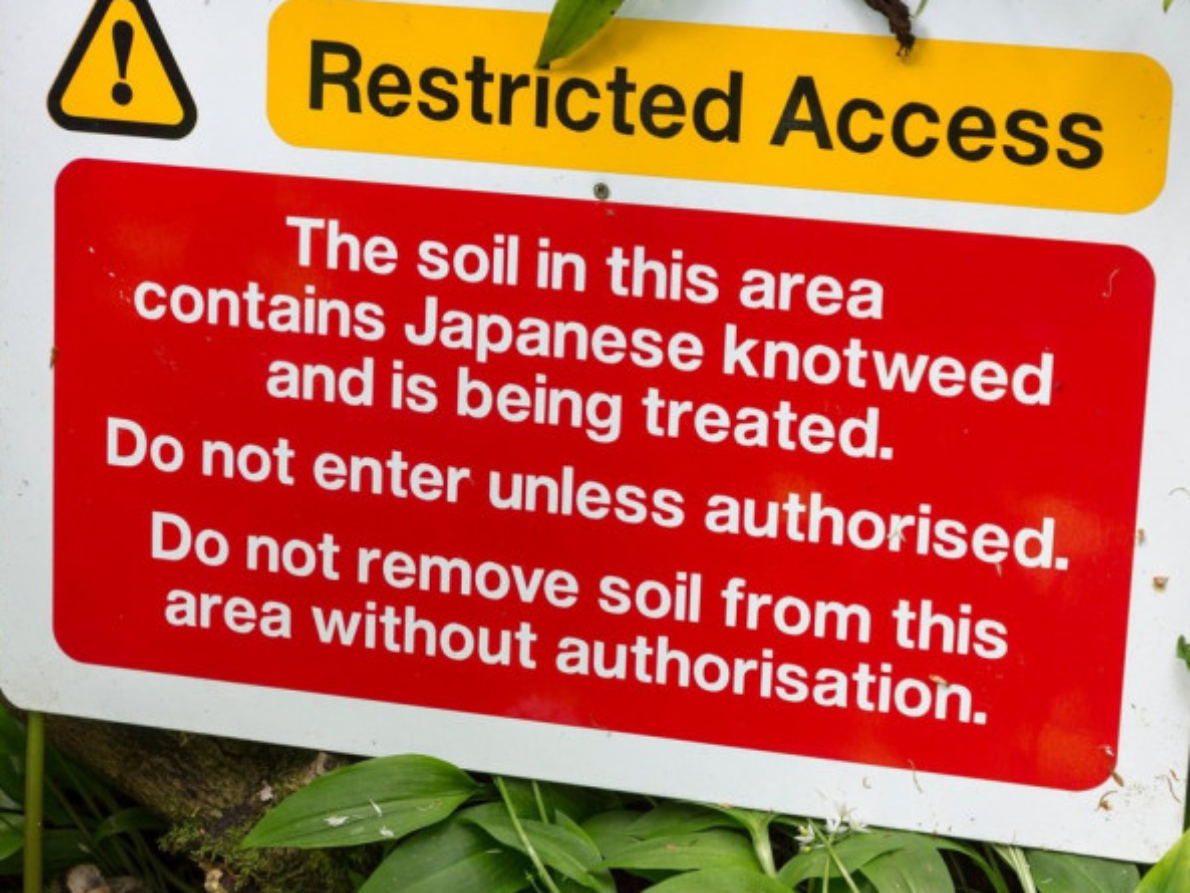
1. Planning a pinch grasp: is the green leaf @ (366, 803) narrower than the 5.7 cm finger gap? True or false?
True.
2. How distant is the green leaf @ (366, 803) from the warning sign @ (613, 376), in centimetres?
24.2 cm.
